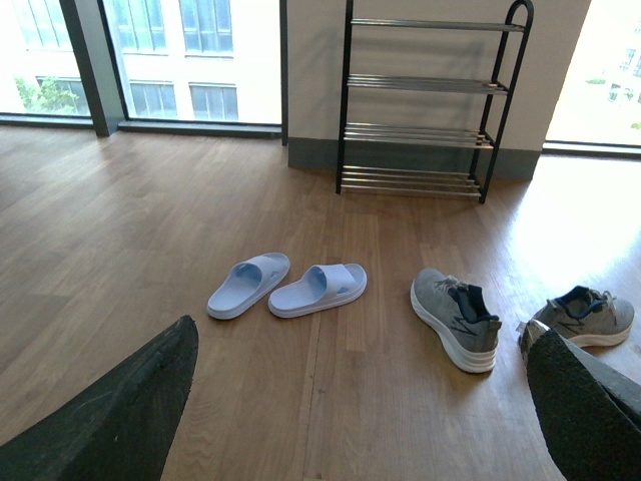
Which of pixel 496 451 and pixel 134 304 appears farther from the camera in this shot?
pixel 134 304

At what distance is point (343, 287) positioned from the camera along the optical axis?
34.26 inches

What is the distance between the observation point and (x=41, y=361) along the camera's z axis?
71.4 centimetres

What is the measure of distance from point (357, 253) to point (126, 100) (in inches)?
65.83

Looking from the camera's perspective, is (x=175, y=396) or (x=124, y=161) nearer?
(x=175, y=396)

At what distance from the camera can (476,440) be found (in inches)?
23.92

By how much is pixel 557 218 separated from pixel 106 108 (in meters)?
1.969

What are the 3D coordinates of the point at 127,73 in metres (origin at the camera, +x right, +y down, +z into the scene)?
(-0.986, -0.882, 2.026)

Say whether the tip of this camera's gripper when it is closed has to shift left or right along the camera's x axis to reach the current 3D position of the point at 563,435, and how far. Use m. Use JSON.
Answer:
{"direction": "right", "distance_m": 0.042}

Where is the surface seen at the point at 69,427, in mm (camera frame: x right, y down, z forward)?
(-40, 29, 63)

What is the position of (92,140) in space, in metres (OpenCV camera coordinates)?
(-1.030, -0.476, 1.792)

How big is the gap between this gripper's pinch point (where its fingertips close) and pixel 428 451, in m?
0.585

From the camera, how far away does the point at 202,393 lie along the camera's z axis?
0.670m

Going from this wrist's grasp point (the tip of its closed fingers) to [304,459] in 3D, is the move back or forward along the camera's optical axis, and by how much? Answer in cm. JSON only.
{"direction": "forward", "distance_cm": 47.8}

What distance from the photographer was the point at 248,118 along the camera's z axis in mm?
2086

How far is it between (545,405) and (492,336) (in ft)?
2.253

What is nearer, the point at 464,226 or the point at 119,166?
the point at 464,226

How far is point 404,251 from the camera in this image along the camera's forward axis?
1.036 metres

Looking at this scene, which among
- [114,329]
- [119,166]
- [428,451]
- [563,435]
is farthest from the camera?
[119,166]

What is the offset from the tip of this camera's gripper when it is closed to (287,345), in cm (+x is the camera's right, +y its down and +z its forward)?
(-7.1, 16.7, 65.9)

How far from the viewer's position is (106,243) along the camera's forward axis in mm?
1052

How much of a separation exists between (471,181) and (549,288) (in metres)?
0.645

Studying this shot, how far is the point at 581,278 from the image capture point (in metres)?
0.950

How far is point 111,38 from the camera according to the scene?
6.126 ft

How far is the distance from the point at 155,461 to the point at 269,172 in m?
1.460

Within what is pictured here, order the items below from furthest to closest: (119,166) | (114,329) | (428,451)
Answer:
(119,166) > (114,329) > (428,451)
